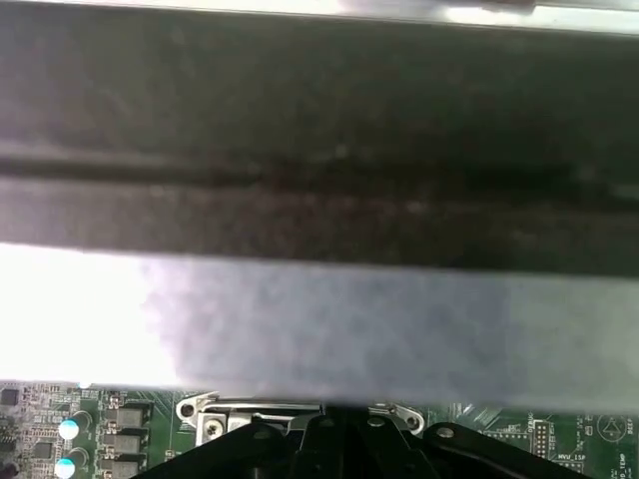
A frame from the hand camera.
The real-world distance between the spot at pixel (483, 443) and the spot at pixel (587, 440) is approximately 10.0 cm.
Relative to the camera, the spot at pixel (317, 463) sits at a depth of 8.8 cm.
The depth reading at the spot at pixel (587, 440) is 16.5 cm.
